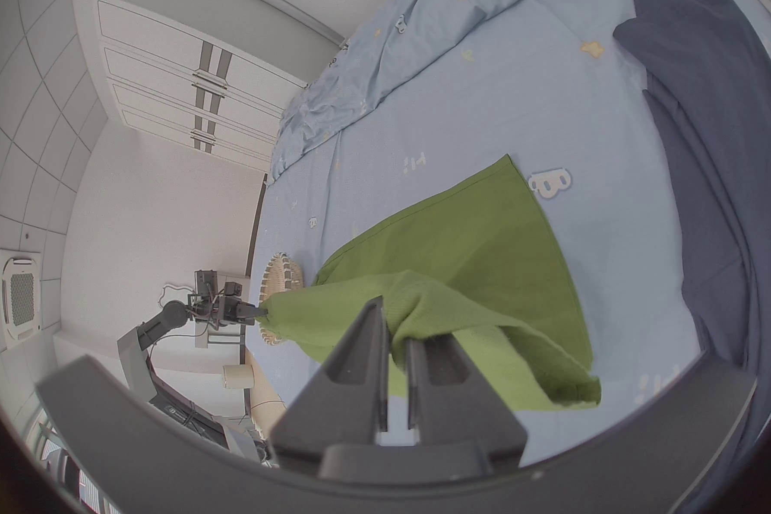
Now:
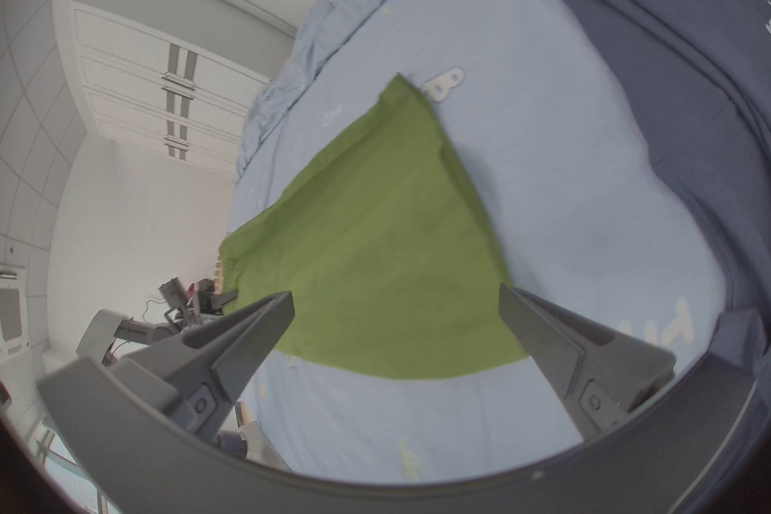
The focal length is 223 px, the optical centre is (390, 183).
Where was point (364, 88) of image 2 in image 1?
[455, 148]
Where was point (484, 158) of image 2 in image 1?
[582, 263]
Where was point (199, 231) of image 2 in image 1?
[222, 222]
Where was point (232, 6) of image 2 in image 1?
[267, 4]
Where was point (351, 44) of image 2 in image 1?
[424, 80]
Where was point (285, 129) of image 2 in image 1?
[341, 152]
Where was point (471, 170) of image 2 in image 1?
[571, 270]
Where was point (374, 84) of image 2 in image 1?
[467, 147]
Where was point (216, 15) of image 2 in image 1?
[251, 13]
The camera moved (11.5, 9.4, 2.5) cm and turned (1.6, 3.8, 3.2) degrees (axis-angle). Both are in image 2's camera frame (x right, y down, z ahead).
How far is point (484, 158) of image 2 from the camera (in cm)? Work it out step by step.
Same point in image 1: (582, 263)
Lens distortion: too large to triangulate
Depth ~ 16.0 cm
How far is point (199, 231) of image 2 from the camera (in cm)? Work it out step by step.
Same point in image 1: (222, 222)
Lens distortion: too large to triangulate
Depth ~ 219.7 cm
